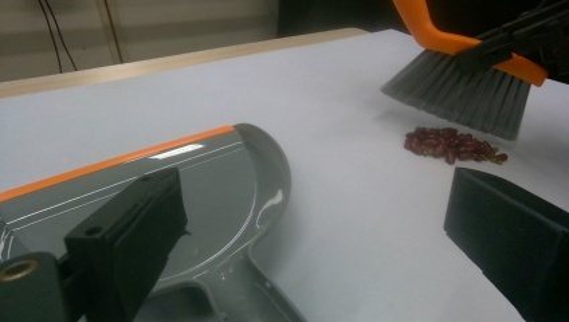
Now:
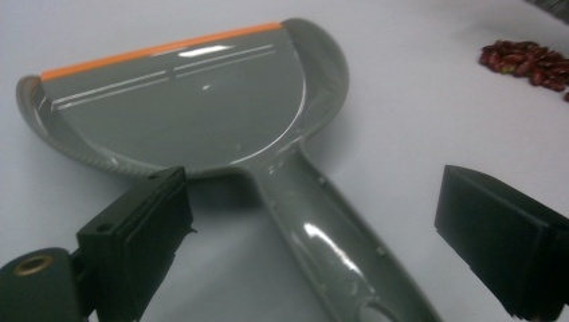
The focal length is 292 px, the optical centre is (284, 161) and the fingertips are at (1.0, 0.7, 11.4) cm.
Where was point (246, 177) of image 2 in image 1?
[198, 289]
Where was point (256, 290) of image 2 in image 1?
out of view
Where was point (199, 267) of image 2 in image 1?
out of view
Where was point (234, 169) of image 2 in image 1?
[186, 283]
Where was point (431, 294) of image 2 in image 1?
out of view
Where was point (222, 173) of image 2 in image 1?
[175, 289]
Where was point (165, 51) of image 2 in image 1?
[137, 158]
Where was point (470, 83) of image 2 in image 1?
[399, 167]
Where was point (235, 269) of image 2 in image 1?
out of view
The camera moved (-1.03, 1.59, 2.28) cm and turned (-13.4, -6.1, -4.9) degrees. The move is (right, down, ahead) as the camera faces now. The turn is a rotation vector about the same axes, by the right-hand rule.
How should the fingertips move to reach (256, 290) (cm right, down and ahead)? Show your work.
In image 1: out of view, so can't triangulate
Depth by eye ≈ 12.3 cm
Right of the camera = (x - centre x) × depth / focal length = (256 - 284) × 12.3 / 292 = -1.2 cm
Down from the camera = (y - centre y) × depth / focal length = (290 - 161) × 12.3 / 292 = 5.4 cm
From the fingertips = (right, down, depth) - fingertips = (-1.2, 5.4, 12.3) - (1.0, 0.7, 11.4) = (-2.2, 4.7, 0.9) cm
Would closing now pinch that exact spot? no
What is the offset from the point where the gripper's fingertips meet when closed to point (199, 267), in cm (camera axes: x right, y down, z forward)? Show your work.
In image 1: out of view, so can't triangulate
Depth by eye ≈ 12.7 cm
Right of the camera = (x - centre x) × depth / focal length = (199 - 284) × 12.7 / 292 = -3.7 cm
Down from the camera = (y - centre y) × depth / focal length = (267 - 161) × 12.7 / 292 = 4.6 cm
From the fingertips = (right, down, depth) - fingertips = (-3.7, 4.6, 12.7) - (1.0, 0.7, 11.4) = (-4.7, 3.9, 1.3) cm
Would closing now pinch that exact spot? no
